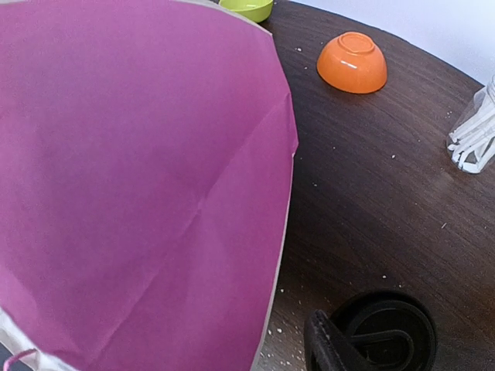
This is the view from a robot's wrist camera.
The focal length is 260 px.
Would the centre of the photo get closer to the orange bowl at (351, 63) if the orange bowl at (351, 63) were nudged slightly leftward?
Yes.

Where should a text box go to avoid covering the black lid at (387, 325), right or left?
Left.

